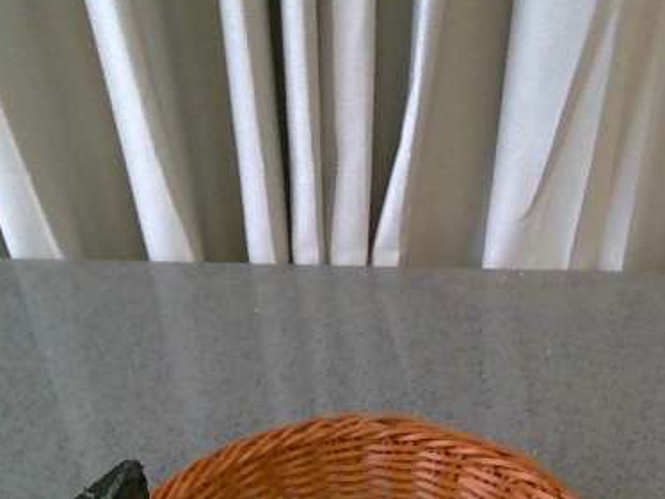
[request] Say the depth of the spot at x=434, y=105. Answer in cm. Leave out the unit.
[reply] 56.8
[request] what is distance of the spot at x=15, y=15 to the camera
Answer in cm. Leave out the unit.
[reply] 60.8
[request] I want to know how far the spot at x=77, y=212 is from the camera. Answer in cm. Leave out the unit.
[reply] 69.3
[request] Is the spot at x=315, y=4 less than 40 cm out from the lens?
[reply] No
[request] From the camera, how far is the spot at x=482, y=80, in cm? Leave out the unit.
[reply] 56.3
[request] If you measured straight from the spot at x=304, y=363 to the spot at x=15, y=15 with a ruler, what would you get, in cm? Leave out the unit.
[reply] 36.9
